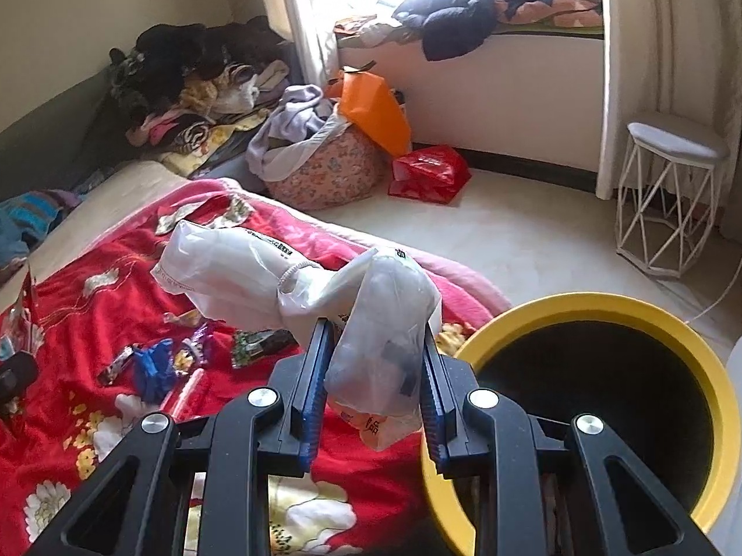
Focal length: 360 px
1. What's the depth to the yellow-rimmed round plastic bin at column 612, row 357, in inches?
11.0 in
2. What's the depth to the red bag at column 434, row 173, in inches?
58.4 in
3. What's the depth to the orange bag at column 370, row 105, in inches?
57.6 in
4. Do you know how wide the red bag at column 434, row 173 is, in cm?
35.4 cm
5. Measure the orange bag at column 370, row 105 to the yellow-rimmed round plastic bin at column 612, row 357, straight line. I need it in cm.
139.9 cm
